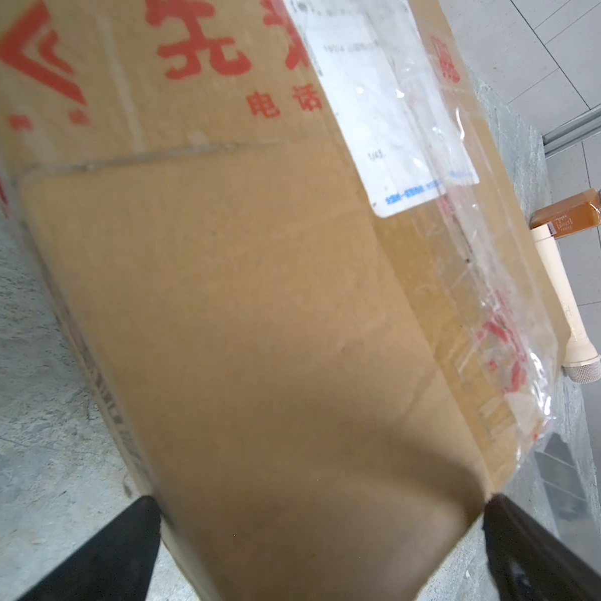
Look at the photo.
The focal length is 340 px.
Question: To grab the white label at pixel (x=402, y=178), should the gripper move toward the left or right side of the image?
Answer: right

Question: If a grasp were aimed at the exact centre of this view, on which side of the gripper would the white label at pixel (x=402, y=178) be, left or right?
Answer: right

